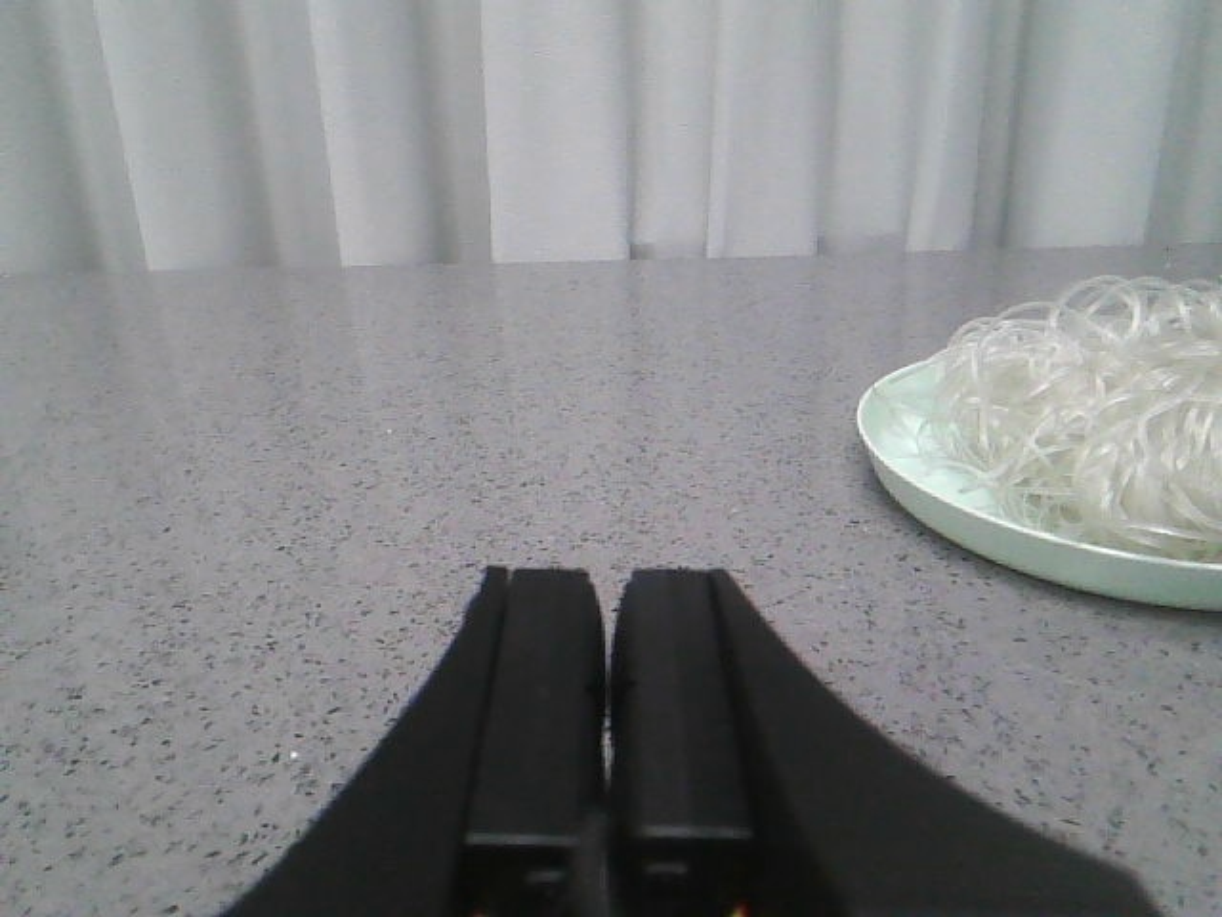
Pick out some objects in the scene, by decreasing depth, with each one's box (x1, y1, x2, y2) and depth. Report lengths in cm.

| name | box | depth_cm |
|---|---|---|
| light green plate | [857, 361, 1222, 611] | 37.4 |
| white rice noodle bundle | [926, 277, 1222, 562] | 30.1 |

